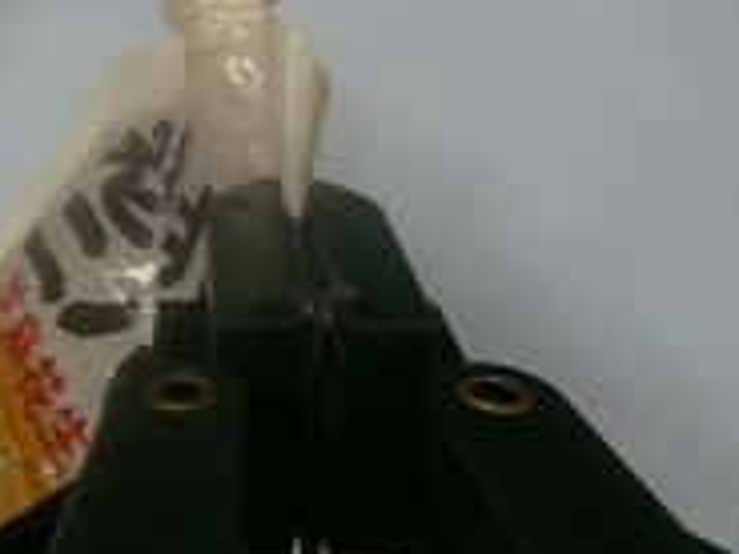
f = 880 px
range to the point at (46, 102) (centimeters): 23.0
the point at (38, 174) depth (from camera) (centimeters): 21.7
sensor-to-point at (560, 415) distance (centimeters): 7.6
